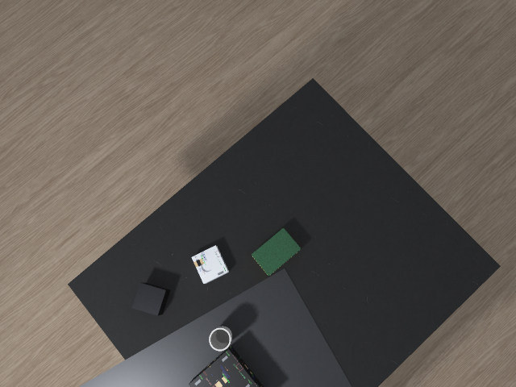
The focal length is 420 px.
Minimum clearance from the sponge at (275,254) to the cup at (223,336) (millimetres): 159
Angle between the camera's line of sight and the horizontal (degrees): 78
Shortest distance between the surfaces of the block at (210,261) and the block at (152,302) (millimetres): 86
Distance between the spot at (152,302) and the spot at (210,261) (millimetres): 170
